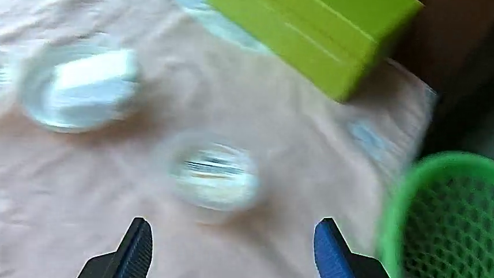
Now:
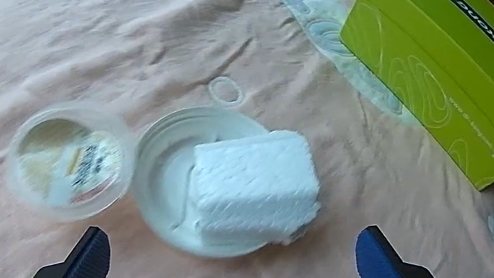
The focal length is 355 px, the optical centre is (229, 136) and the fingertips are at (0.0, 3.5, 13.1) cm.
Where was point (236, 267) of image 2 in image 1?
[89, 144]
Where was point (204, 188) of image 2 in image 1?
[58, 82]
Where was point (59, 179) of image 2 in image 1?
out of view
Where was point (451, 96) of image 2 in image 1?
[288, 22]
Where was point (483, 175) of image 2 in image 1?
[333, 84]
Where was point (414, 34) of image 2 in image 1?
out of view
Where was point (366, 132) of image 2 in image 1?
[215, 60]
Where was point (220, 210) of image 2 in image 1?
[66, 93]
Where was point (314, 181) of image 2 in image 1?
[127, 70]
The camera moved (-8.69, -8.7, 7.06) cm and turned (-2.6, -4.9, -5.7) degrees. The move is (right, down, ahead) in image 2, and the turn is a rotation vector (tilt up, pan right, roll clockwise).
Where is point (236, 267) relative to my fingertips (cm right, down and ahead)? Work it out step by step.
In image 1: (89, 144)
Lens distortion: small
With the camera's turn undone = (89, 144) rotated by (2.6, 4.9, 5.7) degrees = (124, 116)
Parallax in y = 116 - 267 = -151 px
Pixels from centre = 116 - 136 = -20 px
Depth = (focal length * move down - pixels from centre * move ahead) / parallax = (355 * (-8.7) - (-20) * 7.06) / (-151) = (-3088.5 - (-141.2)) / (-151) = -2947.3 / (-151) = 19.5 cm
Right of the camera ~ 0.4 cm
Down from the camera ~ 7.6 cm
Offset = (right, down, depth) - fingertips = (0.4, 7.6, 19.5) - (0.0, 3.5, 13.1) = (0.4, 4.1, 6.4) cm
Between the fingers? no
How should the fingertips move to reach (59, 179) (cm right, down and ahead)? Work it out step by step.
In image 1: out of view, so can't triangulate
Estimated depth ~ 16.1 cm
Right of the camera ~ -8.5 cm
Down from the camera ~ 2.2 cm
Offset = (right, down, depth) - fingertips = (-8.5, 2.2, 16.1) - (0.0, 3.5, 13.1) = (-8.5, -1.3, 3.0) cm
Between the fingers? no
